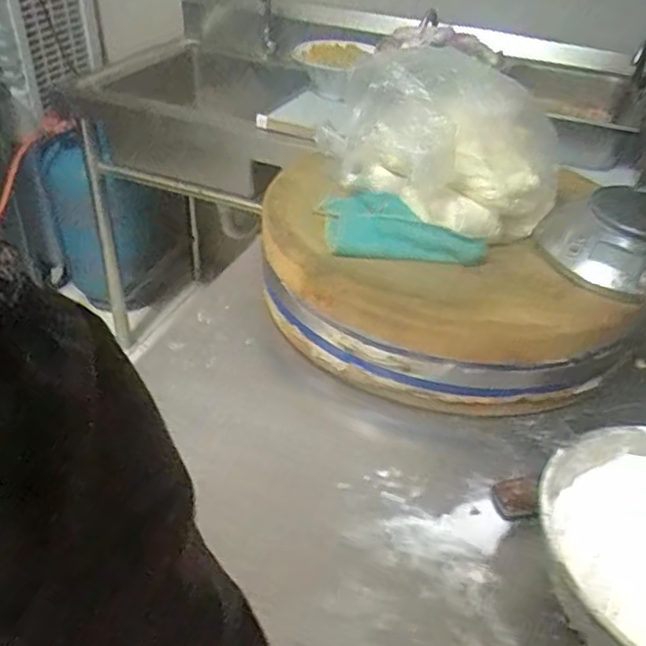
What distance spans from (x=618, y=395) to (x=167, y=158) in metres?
1.07

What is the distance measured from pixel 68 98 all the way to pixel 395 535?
4.345 feet

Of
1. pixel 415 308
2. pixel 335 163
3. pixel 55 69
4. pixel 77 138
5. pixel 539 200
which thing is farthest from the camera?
pixel 55 69

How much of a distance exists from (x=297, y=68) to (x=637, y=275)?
102.2 centimetres

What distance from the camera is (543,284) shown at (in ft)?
2.05

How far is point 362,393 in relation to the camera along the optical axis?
0.66 metres

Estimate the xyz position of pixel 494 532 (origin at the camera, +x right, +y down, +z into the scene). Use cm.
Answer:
(14.7, 18.0, 53.4)

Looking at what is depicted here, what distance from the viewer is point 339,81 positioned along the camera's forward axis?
1.25m

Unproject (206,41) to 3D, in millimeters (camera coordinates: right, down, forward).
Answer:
(-342, -823, 1816)

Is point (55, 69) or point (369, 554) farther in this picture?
point (55, 69)

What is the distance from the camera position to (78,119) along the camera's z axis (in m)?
1.45

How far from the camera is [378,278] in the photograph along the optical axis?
62.2 cm

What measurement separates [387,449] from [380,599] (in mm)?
165

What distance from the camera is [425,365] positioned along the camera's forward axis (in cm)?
59.9

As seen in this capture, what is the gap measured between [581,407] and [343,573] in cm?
32.3

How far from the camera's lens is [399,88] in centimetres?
60.5

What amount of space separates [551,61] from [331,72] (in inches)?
19.80

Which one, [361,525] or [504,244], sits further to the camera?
[504,244]

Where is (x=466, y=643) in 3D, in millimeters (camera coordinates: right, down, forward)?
(106, 237, 460)

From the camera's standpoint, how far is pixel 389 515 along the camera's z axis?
0.54m

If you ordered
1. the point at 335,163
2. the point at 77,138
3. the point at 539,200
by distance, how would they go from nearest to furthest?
the point at 539,200 < the point at 335,163 < the point at 77,138

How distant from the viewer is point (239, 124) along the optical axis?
127.2cm
